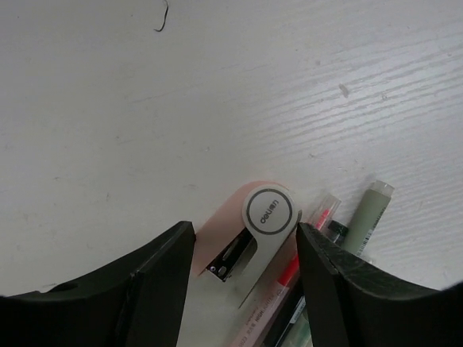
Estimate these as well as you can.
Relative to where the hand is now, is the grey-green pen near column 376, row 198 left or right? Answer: Right.
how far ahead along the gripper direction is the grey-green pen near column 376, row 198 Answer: 0.6 in.
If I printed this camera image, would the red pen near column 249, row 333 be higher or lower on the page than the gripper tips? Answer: Lower.
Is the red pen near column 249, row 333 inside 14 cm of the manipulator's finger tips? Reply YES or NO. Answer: YES.
